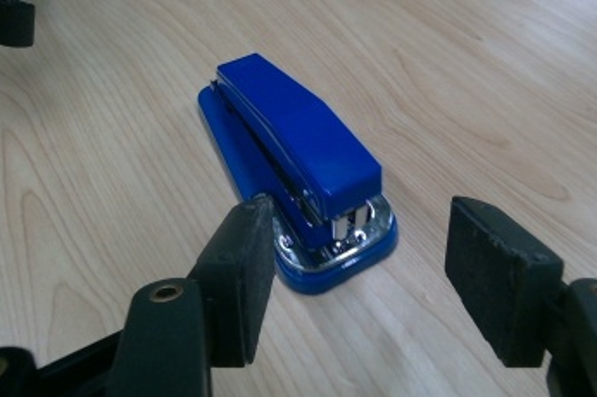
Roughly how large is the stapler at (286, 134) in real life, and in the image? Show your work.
Real size ≈ 11.5 cm
Edge pixels: (248, 55), (354, 272)
Size in pixels = √((354 − 248)² + (272 − 55)²) = 242 px
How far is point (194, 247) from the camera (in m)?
0.172
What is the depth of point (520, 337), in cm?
7.4
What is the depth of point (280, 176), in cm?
16.9
